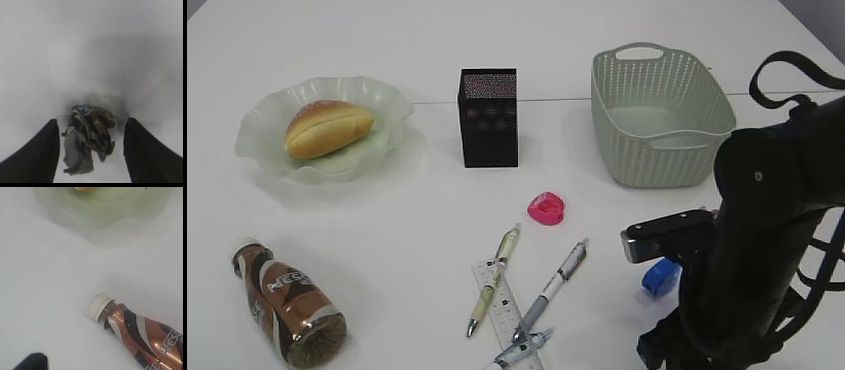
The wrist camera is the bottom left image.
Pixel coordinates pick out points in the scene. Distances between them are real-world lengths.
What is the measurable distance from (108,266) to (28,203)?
0.141 metres

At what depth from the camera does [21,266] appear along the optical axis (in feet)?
1.672

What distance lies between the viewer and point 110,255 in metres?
0.507

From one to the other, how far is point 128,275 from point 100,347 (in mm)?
99

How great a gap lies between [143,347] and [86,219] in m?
0.192

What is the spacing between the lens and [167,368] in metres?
0.412

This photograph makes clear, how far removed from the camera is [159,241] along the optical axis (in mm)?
508

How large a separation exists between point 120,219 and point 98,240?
0.042 meters

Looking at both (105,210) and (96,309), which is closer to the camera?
(96,309)

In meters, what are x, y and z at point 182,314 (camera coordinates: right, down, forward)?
(0.116, 0.046, 0.478)

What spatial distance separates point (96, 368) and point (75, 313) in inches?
2.89

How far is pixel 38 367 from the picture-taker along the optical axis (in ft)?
0.356

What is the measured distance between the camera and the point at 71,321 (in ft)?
1.592

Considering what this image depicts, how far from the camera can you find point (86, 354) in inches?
18.62

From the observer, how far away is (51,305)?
19.39 inches

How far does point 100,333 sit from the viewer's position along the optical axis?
1.570 feet

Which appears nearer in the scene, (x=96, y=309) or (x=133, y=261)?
(x=96, y=309)

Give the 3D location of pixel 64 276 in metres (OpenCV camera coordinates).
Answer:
(-0.034, -0.003, 0.503)

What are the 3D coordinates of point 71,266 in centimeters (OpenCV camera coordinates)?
(-2.5, -1.5, 50.5)

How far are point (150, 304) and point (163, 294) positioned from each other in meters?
0.021
